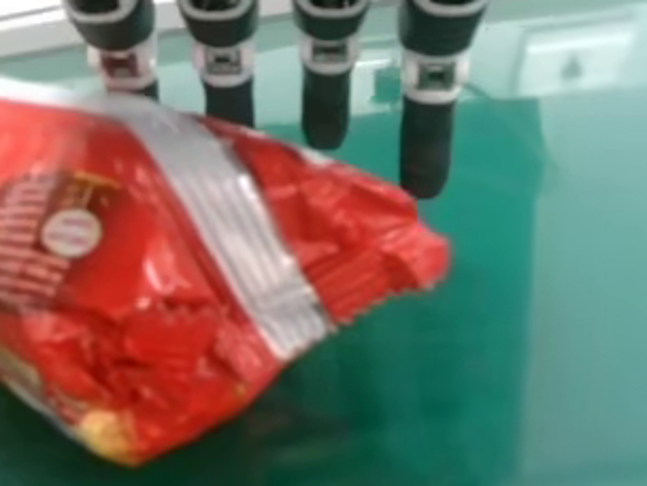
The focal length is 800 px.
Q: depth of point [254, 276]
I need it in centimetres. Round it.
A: 12 cm
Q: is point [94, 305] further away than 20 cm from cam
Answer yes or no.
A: no
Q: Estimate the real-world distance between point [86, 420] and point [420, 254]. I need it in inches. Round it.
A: 2 in
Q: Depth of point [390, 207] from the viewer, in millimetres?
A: 129 mm
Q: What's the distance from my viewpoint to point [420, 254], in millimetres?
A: 128 mm
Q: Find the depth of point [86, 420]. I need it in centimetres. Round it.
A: 11 cm
